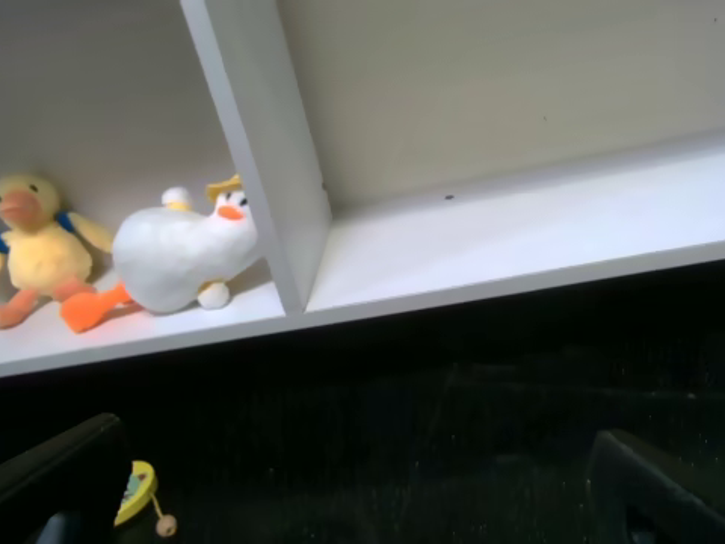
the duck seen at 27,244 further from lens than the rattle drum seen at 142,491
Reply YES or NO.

YES

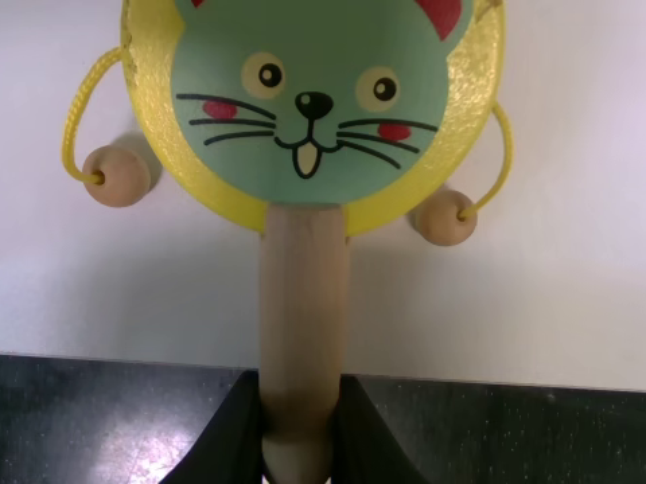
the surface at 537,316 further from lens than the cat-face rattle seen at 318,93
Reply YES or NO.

YES

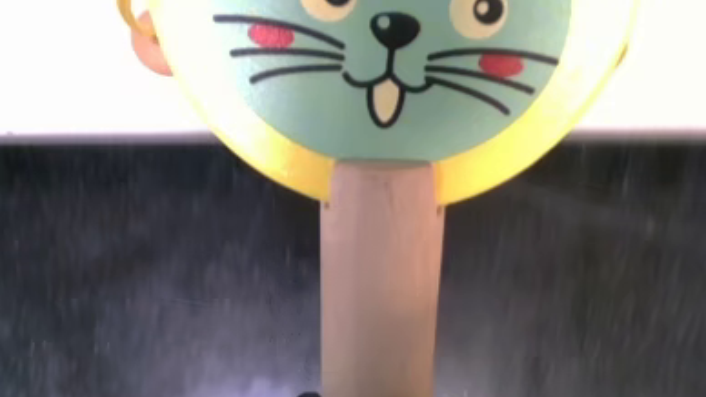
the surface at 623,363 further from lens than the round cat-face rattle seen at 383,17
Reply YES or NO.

YES

